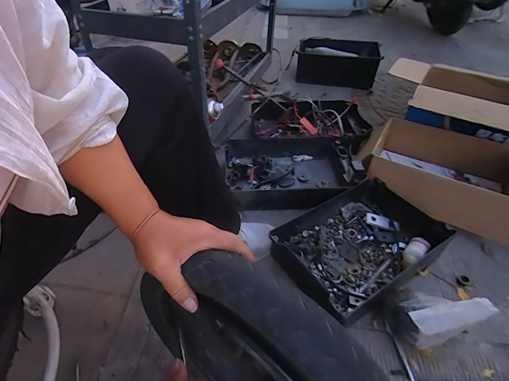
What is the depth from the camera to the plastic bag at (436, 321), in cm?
53.8
